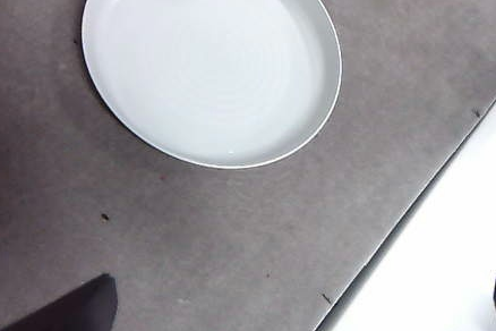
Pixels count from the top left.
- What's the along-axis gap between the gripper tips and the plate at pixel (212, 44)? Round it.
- around 0.28 metres
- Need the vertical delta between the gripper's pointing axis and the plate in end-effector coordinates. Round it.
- up by 0.02 metres
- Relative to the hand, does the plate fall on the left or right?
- left
